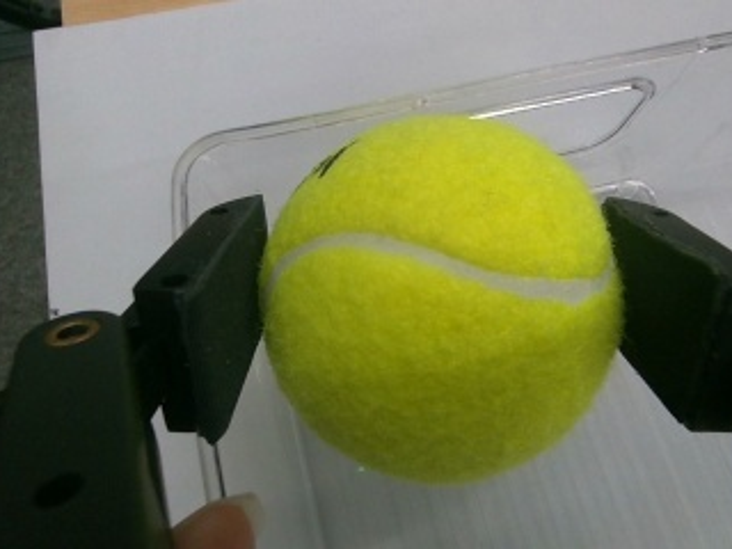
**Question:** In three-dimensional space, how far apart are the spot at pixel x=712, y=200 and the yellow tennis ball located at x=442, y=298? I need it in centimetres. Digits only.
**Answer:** 16.5

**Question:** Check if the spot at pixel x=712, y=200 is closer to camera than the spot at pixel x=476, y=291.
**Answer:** No.

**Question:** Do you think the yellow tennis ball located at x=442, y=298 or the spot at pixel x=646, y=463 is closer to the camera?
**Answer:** yellow tennis ball located at x=442, y=298

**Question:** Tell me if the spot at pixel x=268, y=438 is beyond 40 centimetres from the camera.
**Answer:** No.

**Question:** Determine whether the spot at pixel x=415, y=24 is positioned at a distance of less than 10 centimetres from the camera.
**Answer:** No.

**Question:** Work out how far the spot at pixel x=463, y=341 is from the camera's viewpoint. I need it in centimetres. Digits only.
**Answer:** 7.6

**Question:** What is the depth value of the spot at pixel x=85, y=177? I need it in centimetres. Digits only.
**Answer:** 19.1

